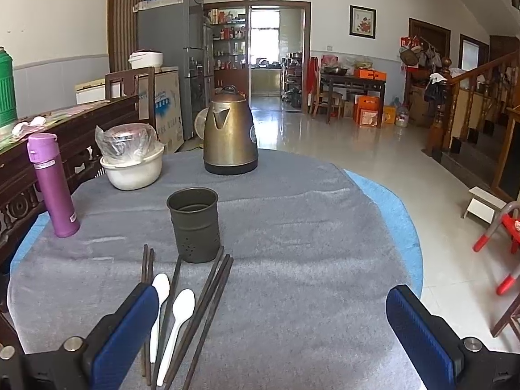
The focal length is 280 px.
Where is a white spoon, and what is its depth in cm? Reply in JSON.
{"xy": [182, 308], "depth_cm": 35.0}
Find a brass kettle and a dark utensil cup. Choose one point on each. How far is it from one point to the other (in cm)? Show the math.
Brass kettle: at (230, 134), depth ~ 69.7 cm
Dark utensil cup: at (205, 239), depth ~ 42.3 cm
Gap across the image ~ 23.7 cm
Depth gap = 69.7 - 42.3 = 27.4 cm
Straight-line distance = sqrt(gap across the image**2 + depth gap**2) = sqrt(23.7**2 + 27.4**2) = 36.2 cm
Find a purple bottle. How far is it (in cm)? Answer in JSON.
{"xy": [43, 153], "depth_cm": 39.3}
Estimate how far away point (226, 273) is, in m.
0.414
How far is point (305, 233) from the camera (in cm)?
51.1
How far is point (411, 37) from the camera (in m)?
3.711
